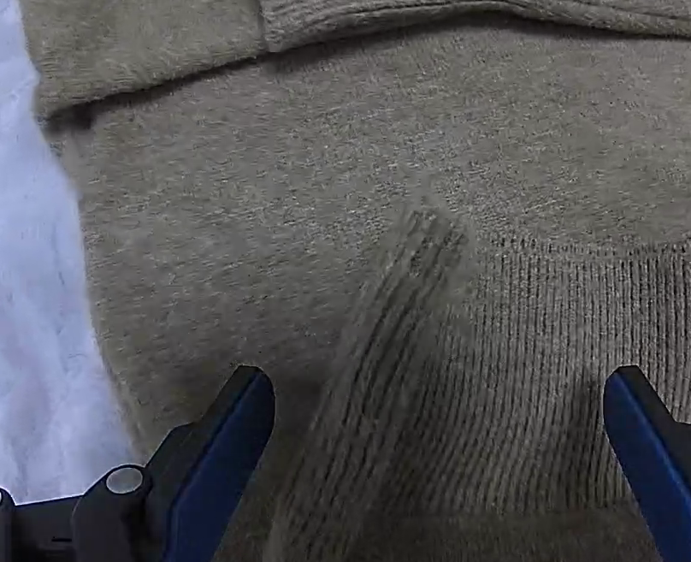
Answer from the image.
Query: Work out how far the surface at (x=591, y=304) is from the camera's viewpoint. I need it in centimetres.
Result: It's roughly 12.3 centimetres from the lens.
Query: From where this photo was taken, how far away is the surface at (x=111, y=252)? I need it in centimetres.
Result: Looks like 12.5 centimetres.
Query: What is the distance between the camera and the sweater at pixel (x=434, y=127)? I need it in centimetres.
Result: 12.9 centimetres from the camera.
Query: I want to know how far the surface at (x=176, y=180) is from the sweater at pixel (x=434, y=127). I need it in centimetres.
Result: Just about 6.8 centimetres.
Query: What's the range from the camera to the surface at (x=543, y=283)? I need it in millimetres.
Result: Maybe 124 millimetres.
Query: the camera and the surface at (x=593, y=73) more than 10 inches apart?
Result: No
